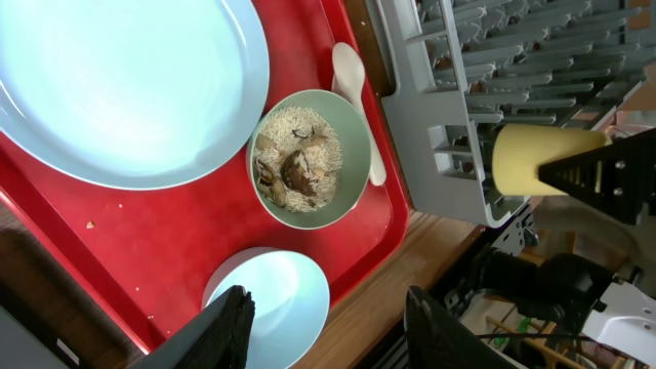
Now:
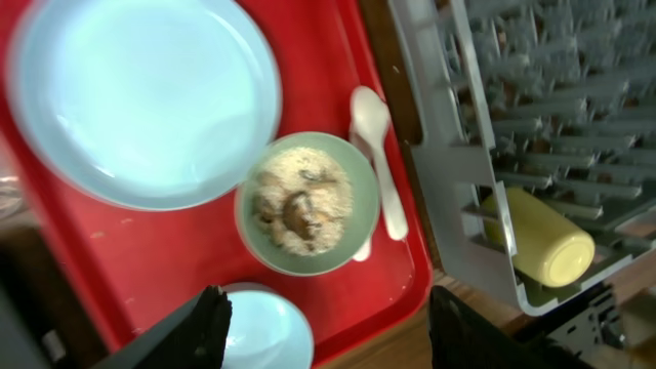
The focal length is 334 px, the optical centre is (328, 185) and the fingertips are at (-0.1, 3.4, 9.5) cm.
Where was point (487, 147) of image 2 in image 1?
[462, 91]
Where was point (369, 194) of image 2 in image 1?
[360, 145]
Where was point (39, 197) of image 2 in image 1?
[9, 198]
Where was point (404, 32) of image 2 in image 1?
out of view
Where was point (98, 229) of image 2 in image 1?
[88, 219]
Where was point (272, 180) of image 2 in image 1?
[267, 143]
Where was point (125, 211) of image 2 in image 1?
[117, 195]
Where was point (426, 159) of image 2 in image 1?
[400, 107]
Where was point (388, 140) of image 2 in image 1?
[365, 93]
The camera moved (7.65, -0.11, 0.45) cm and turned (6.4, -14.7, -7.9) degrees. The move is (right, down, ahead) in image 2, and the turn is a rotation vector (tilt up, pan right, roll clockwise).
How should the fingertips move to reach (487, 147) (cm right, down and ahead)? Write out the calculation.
Same point in image 1: (462, 91)
Lens distortion: small
Without the rotation = (462, 91) rotated by (-6.4, 14.7, 7.9) degrees = (582, 147)
Parallax in x = 582 - 487 = 95 px
Pixels from centre = 582 - 328 = 254 px
Depth = (focal length * move right - pixels from centre * move ahead) / parallax = (334 * 7.65 - 254 * 0.45) / 95 = (2555.1 - 114.3) / 95 = 2440.8 / 95 = 25.7 cm
Right of the camera = (x - centre x) * depth / focal length = (487 - 328) * 25.7 / 334 = 12.2 cm
Down from the camera = (y - centre y) * depth / focal length = (147 - 185) * 25.7 / 334 = -2.9 cm
Offset = (right, down, depth) - fingertips = (12.2, -2.9, 25.7) - (-0.1, 3.4, 9.5) = (12.3, -6.3, 16.2) cm
Would the fingertips close on that exact spot? no
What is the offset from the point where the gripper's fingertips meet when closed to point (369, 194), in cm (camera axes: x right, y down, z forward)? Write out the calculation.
Same point in image 1: (360, 145)
Lens distortion: small
Without the rotation = (360, 145) rotated by (-6.4, 14.7, 7.9) degrees = (453, 192)
Parallax in x = 453 - 369 = 84 px
Pixels from centre = 453 - 328 = 125 px
Depth = (focal length * move right - pixels from centre * move ahead) / parallax = (334 * 7.65 - 125 * 0.45) / 84 = (2555.1 - 56.25) / 84 = 2498.85 / 84 = 29.7 cm
Right of the camera = (x - centre x) * depth / focal length = (369 - 328) * 29.7 / 334 = 3.6 cm
Down from the camera = (y - centre y) * depth / focal length = (194 - 185) * 29.7 / 334 = 0.8 cm
Offset = (right, down, depth) - fingertips = (3.6, 0.8, 29.7) - (-0.1, 3.4, 9.5) = (3.7, -2.6, 20.2) cm
Would the fingertips close on that exact spot? no
